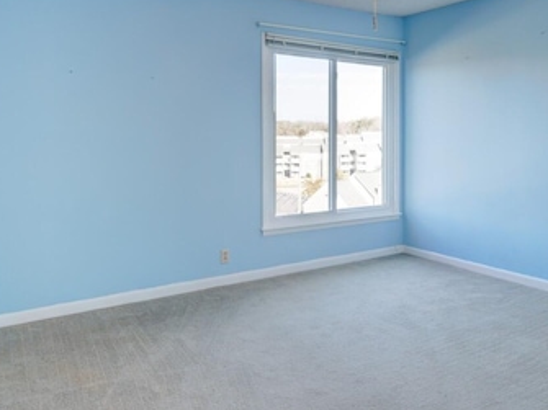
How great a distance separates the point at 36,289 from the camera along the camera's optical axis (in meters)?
3.69

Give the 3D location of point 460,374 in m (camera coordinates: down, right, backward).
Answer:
(0.89, 0.99, -2.72)

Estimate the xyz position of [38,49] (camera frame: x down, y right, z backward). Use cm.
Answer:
(-107, -160, -353)

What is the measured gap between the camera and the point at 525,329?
130 inches

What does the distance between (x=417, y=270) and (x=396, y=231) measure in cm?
74

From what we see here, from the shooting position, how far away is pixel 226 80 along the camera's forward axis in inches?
168

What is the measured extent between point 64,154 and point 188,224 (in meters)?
1.08

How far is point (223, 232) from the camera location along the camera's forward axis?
4394 millimetres

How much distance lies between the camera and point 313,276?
4.59 m

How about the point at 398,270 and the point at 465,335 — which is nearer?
the point at 465,335

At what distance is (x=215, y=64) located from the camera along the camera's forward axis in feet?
13.8

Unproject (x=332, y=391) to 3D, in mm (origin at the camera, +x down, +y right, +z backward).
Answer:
(911, 302, -2615)

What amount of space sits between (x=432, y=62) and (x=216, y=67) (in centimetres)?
222

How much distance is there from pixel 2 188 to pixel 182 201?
125 centimetres

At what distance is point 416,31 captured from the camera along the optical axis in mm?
5056

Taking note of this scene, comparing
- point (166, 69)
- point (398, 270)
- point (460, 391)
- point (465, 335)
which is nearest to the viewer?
point (460, 391)

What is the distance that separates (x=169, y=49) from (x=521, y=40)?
2.95 metres

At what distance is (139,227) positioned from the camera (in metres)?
4.04

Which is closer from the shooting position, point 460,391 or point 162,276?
point 460,391

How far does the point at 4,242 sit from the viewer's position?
356 cm

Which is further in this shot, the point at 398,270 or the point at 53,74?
the point at 398,270

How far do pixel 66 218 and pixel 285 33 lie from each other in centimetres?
238

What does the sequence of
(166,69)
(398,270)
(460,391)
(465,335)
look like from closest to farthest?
(460,391)
(465,335)
(166,69)
(398,270)
